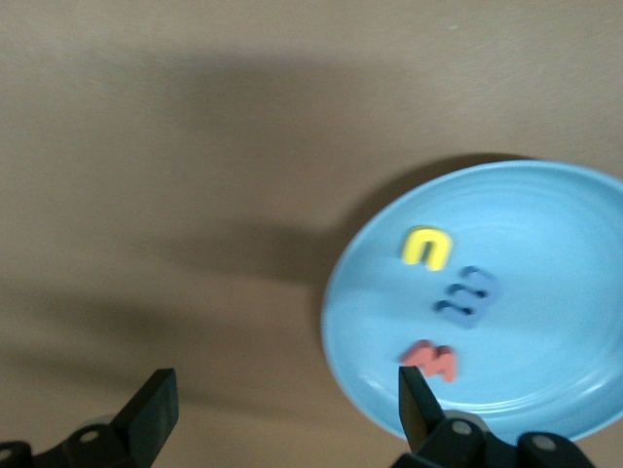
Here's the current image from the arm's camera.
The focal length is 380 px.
1. how far away is the blue plate at pixel x=545, y=223 from the camera in this shot
21.0 cm
2. camera to the red letter at pixel x=432, y=359 distance pls
24.4 cm
3. Length of the straight line joining the blue letter at pixel x=467, y=296 and the red letter at pixel x=432, y=359?
5.0 cm
4. Please determine how far apart the surface at x=603, y=22 and the blue plate at pixel x=545, y=223 are.
9.9 cm
